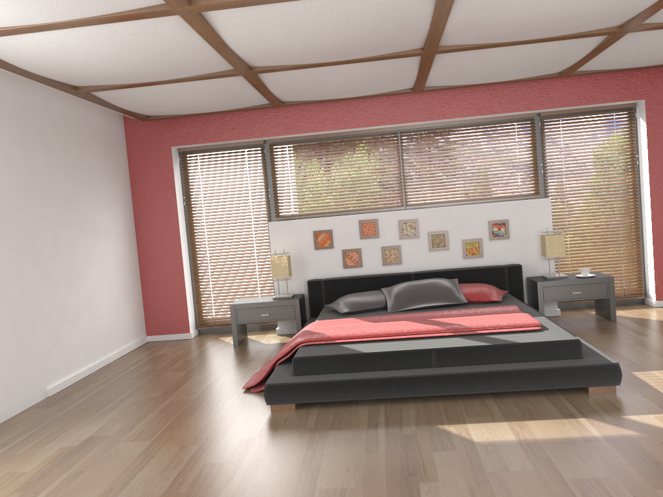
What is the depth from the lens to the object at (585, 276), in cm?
551.2
